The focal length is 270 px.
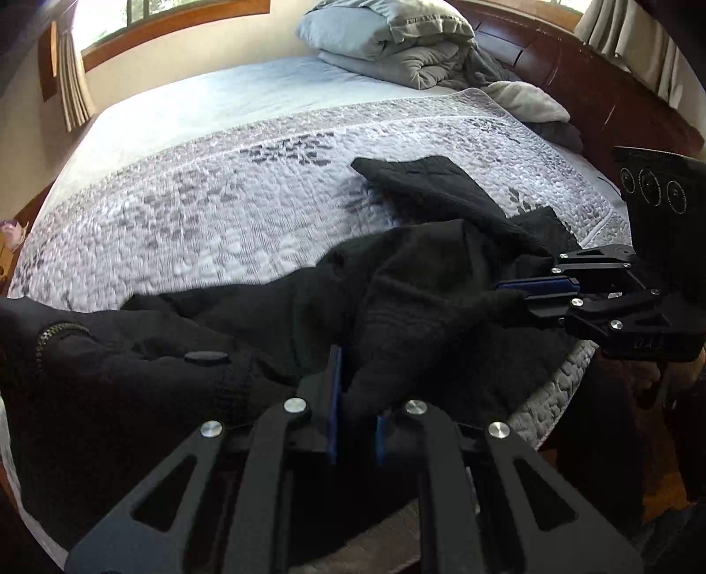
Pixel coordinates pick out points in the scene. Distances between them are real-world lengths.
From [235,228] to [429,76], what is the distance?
1007mm

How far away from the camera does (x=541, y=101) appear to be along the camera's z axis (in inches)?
25.00

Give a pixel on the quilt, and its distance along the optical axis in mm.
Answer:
(230, 212), 315 mm

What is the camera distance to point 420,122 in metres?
0.564

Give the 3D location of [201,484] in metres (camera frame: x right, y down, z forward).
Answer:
(-0.034, 0.042, 0.041)

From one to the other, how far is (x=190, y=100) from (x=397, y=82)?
0.757m

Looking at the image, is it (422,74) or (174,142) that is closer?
(174,142)

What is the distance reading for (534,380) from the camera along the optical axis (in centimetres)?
22.6

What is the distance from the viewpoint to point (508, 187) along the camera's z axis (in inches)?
16.91

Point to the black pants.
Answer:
(397,283)

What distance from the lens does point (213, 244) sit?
11.02 inches

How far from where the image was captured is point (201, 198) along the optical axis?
12.98 inches

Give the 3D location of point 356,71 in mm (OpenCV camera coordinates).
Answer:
(8, -907, 854)

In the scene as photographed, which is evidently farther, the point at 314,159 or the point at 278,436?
the point at 314,159

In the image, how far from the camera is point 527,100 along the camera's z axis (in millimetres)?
663

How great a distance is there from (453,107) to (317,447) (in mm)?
925

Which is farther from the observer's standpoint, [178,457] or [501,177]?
[501,177]

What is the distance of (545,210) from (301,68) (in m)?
1.110

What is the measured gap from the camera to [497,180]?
43.7 centimetres
